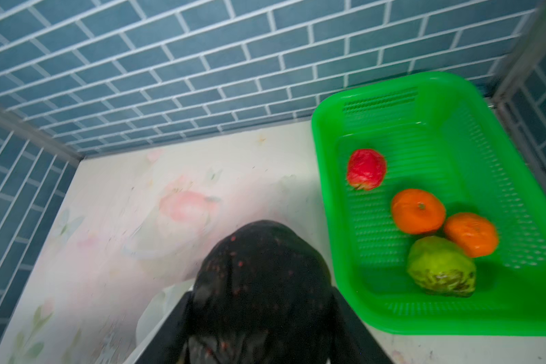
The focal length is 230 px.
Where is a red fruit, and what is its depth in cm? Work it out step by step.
Pixel: (366, 169)
Edges: (364, 190), (368, 149)
Apparent size = √((368 - 364)² + (190 - 149)²) = 41 px
Actual size ≈ 7.1 cm
Depth = focal length × actual size / apparent size = 230 × 7.1 / 41 = 39.8 cm
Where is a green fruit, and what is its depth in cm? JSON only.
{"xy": [440, 266], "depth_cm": 30.8}
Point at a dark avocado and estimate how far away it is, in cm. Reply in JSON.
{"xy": [261, 259], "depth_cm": 7.9}
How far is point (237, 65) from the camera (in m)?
0.49
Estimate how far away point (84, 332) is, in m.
0.51
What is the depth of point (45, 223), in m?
0.72
